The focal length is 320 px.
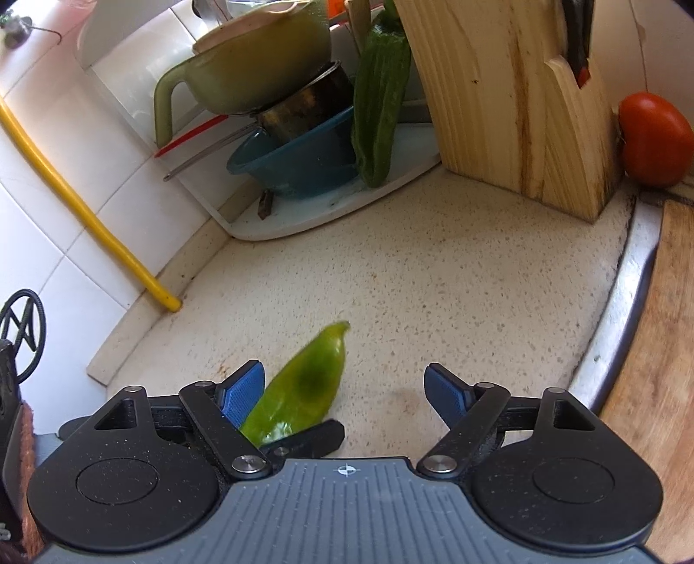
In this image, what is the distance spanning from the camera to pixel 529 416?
78mm

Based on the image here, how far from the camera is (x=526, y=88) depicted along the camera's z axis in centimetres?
14.1

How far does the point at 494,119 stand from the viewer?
0.18 metres

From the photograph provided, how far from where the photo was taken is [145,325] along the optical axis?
0.40 meters

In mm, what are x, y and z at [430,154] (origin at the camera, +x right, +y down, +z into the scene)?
(80, -137, 293)

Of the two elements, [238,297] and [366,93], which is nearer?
[366,93]

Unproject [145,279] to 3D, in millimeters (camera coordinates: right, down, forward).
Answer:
(-264, -18, 363)

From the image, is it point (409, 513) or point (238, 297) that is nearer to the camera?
point (409, 513)

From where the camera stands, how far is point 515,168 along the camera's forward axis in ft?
0.67

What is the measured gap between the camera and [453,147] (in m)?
0.25

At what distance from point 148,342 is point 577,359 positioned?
46.3 centimetres

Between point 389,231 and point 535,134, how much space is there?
0.476 feet

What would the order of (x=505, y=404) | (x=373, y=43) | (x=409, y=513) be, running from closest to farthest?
1. (x=409, y=513)
2. (x=505, y=404)
3. (x=373, y=43)

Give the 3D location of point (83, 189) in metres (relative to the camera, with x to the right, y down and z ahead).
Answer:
(-0.343, -0.133, 0.297)

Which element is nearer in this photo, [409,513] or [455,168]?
[409,513]

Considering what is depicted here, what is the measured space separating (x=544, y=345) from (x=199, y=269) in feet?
1.39

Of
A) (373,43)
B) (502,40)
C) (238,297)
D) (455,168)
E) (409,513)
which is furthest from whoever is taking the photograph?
(238,297)

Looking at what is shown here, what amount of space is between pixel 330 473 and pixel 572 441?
5.4 cm

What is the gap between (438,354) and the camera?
17.7 cm

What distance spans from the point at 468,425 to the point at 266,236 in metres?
0.33

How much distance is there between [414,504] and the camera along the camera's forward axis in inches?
1.81

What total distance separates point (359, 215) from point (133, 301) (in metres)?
0.34

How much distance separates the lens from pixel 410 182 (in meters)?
0.30
